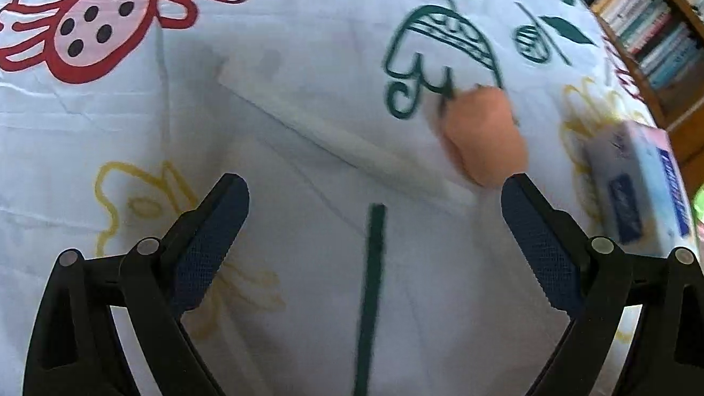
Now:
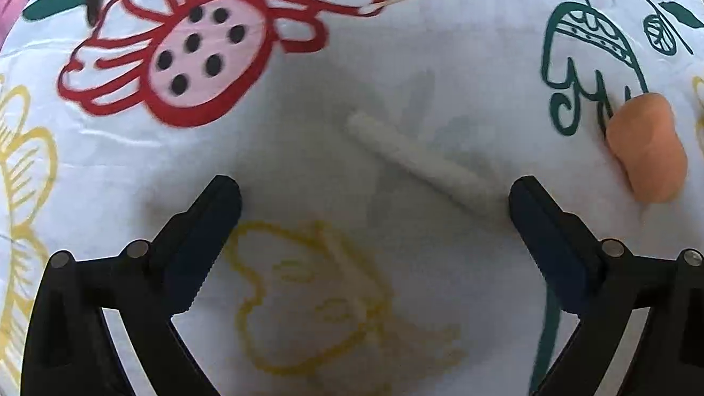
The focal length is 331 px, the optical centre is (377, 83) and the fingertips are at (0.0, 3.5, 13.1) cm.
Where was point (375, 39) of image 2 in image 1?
[236, 22]
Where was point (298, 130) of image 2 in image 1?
[162, 90]
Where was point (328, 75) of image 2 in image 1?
[192, 48]
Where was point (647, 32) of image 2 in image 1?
[516, 40]
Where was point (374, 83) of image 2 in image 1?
[228, 57]
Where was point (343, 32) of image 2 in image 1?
[210, 15]
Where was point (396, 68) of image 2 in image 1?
[248, 47]
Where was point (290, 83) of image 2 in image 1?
[160, 52]
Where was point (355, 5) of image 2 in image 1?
out of view
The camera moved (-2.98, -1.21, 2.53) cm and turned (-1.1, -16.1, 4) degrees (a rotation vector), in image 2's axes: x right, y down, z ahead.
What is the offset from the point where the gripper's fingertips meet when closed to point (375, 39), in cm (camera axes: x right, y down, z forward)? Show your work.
Match in image 1: (236, 22)
Lens distortion: too large to triangulate
Depth by eye ≈ 16.0 cm
Right of the camera = (x - centre x) × depth / focal length = (375 - 377) × 16.0 / 331 = -0.1 cm
Down from the camera = (y - centre y) × depth / focal length = (39 - 83) × 16.0 / 331 = -2.1 cm
Offset = (right, down, depth) - fingertips = (-0.1, -2.1, 16.0) - (0.0, 3.5, 13.1) = (-0.1, -5.6, 2.9) cm
Would closing now pinch that exact spot? no
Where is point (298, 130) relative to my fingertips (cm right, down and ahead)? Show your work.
Match in image 1: (162, 90)
Lens distortion: too large to triangulate
Depth by eye ≈ 12.9 cm
Right of the camera = (x - centre x) × depth / focal length = (298 - 377) × 12.9 / 331 = -3.1 cm
Down from the camera = (y - centre y) × depth / focal length = (130 - 83) × 12.9 / 331 = 1.8 cm
Offset = (right, down, depth) - fingertips = (-3.1, 1.8, 12.9) - (0.0, 3.5, 13.1) = (-3.1, -1.7, -0.2) cm
Would closing now pinch that exact spot? maybe
